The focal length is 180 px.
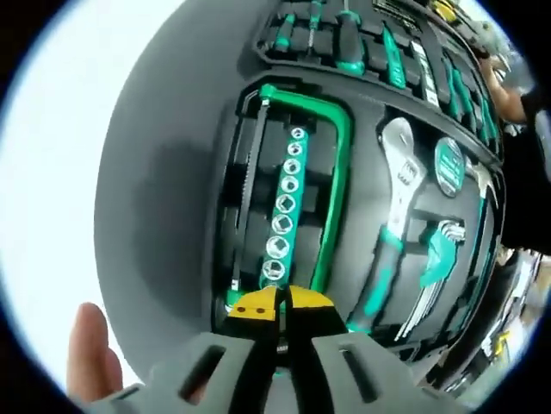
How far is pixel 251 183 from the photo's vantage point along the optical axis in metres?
0.13

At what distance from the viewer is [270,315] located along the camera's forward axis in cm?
7.6

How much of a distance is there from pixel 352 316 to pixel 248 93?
0.662ft

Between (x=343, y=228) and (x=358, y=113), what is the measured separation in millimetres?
89

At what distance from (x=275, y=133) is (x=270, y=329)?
122 mm

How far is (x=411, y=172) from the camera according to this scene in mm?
115

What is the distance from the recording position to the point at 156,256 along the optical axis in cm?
15.7

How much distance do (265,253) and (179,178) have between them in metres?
0.10

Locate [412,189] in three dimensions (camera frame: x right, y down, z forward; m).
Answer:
(0.107, -0.013, 0.116)

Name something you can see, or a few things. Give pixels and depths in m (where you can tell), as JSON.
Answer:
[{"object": "open black toolbox", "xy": [261, 211], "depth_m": 0.128}, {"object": "adjustable wrench", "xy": [398, 185], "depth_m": 0.117}, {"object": "round tape measure", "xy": [449, 166]}, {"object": "green-framed hacksaw", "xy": [339, 164], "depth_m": 0.123}]

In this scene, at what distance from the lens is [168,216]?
0.503 feet

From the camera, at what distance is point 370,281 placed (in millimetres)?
121

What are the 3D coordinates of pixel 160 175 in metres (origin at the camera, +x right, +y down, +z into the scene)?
(-0.117, -0.030, 0.152)

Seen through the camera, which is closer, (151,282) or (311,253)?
(311,253)

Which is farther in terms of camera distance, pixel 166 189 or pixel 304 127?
pixel 166 189

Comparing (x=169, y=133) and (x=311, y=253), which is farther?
(x=169, y=133)

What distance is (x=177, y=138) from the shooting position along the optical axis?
0.15 metres

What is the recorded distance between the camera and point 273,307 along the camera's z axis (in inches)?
3.27
